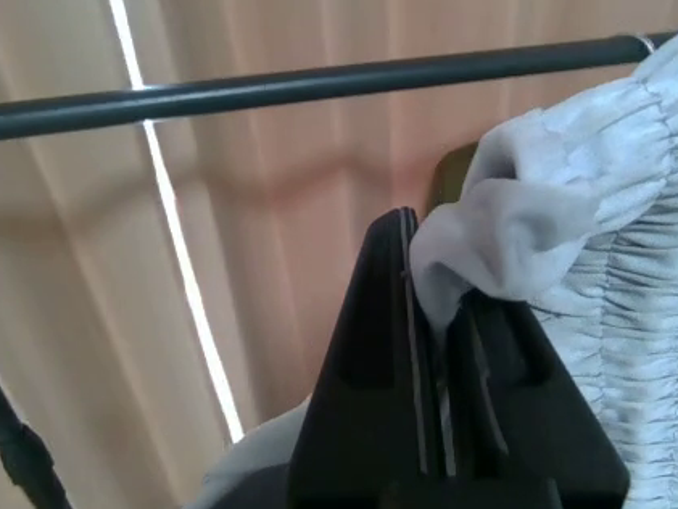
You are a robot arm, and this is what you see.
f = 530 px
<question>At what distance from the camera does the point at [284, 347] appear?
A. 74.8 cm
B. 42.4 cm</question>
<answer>A</answer>
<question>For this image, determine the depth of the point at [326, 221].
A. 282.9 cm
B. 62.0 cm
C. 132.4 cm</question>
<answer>B</answer>
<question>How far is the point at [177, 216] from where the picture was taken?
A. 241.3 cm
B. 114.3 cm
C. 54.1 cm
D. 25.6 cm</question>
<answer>C</answer>
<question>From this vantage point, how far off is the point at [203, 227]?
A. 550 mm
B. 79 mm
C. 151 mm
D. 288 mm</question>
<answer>A</answer>
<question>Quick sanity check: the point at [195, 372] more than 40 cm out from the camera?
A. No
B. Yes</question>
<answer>B</answer>
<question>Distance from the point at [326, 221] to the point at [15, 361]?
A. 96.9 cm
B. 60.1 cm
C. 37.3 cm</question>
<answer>C</answer>
